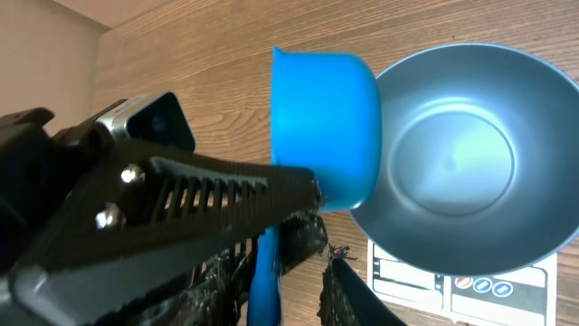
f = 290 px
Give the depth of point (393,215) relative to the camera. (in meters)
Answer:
approx. 0.269 m
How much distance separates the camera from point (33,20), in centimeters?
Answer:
approx. 64.8 cm
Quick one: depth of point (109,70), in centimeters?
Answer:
approx. 70.7 cm
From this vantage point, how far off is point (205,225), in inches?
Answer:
approx. 3.2 in
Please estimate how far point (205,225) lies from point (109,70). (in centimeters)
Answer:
approx. 78.5 cm
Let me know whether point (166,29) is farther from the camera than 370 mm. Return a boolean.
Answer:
true
